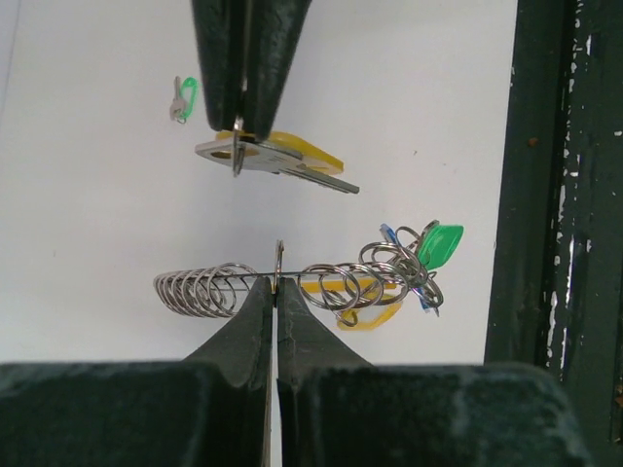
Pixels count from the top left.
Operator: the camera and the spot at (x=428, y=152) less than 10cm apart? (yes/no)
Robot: No
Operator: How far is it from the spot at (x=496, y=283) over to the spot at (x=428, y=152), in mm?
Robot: 121
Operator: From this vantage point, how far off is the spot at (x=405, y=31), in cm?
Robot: 38.6
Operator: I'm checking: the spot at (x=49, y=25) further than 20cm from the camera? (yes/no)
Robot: Yes
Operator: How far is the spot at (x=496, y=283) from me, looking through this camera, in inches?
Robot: 13.3
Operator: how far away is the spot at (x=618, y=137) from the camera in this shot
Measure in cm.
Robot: 31.4
